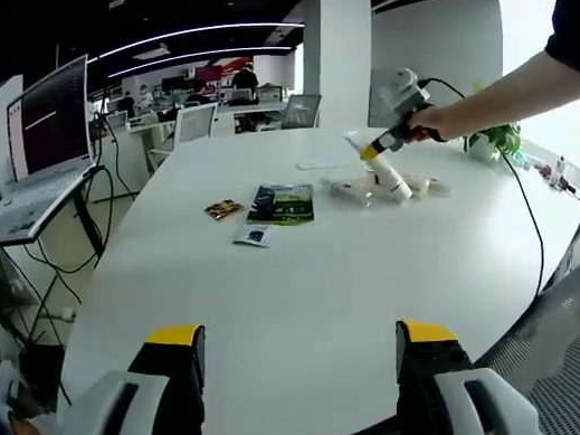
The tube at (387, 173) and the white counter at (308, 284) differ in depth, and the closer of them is the white counter.
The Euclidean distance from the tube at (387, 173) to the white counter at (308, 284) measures 28.3 cm.
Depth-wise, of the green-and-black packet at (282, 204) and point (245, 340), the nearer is point (245, 340).
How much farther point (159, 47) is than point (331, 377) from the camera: 342.2 cm.
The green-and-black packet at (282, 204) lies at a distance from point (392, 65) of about 367.3 cm.
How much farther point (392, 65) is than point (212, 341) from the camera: 261.7 cm.
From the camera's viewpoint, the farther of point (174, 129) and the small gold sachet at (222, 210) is point (174, 129).
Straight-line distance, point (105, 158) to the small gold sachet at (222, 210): 255.4 cm.
